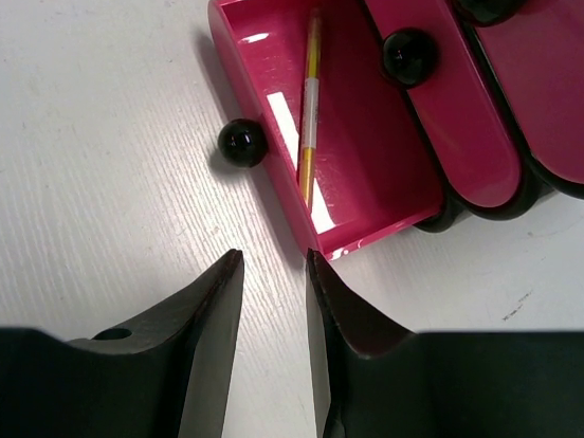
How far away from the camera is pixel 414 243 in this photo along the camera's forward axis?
0.306m

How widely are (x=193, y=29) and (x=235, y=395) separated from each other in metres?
0.240

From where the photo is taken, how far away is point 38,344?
0.037m

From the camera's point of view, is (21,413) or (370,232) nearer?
(21,413)

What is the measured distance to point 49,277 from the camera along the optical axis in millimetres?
231

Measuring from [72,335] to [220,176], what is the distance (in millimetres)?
127

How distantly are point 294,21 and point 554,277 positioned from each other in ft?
0.953

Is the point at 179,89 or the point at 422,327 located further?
the point at 422,327

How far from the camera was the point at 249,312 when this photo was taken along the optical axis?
262 mm

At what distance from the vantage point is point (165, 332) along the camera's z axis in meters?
0.077

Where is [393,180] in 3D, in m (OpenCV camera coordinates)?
(0.072, -0.027, 0.293)

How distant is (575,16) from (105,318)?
0.263 metres

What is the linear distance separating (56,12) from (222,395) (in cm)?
25.9

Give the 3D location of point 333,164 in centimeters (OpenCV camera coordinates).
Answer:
(2.9, -3.8, 28.6)

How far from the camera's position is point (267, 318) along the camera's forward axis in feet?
0.869

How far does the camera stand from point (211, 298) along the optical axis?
0.098 metres

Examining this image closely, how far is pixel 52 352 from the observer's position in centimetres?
3.9

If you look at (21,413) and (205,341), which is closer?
(21,413)

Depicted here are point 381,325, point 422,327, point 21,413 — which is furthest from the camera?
point 422,327

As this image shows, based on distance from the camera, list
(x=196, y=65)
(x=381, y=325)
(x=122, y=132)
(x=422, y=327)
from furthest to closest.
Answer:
1. (x=422, y=327)
2. (x=196, y=65)
3. (x=122, y=132)
4. (x=381, y=325)

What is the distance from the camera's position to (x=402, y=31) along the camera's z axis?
209 millimetres

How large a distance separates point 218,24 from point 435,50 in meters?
0.128

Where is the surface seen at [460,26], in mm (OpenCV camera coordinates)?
(79, -90, 192)
